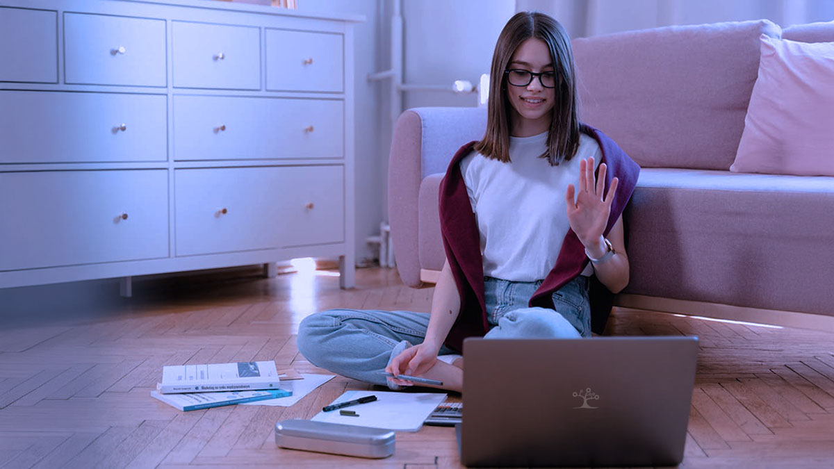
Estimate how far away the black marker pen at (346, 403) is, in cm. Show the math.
Edge pixels: (321, 409), (376, 397)
True size parallel to the image plane: about 9.9 cm
Size in pixels = sqrt((376 - 321)^2 + (409 - 397)^2) = 56 px
Focal length: about 930 px
Depth = focal length * true size / size in pixels = 930 * 9.9 / 56 = 164.4 cm
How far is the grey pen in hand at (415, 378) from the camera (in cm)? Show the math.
Edge pixels: (379, 373), (443, 384)
True size parallel to the image plane: about 11.4 cm
Size in pixels = sqrt((443 - 379)^2 + (384 - 373)^2) = 65 px
Depth = focal length * true size / size in pixels = 930 * 11.4 / 65 = 163.1 cm
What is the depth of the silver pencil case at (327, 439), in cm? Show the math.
Edge pixels: (274, 431), (395, 446)
True size parallel to the image plane: about 18.8 cm
Size in pixels = sqrt((395 - 274)^2 + (446 - 431)^2) = 122 px
Depth = focal length * true size / size in pixels = 930 * 18.8 / 122 = 143.3 cm
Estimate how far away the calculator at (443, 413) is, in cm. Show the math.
Edge pixels: (424, 421), (461, 422)
True size parallel to the image plane: about 6.4 cm
Size in pixels = sqrt((461 - 424)^2 + (422 - 421)^2) = 37 px
Depth = focal length * true size / size in pixels = 930 * 6.4 / 37 = 160.9 cm
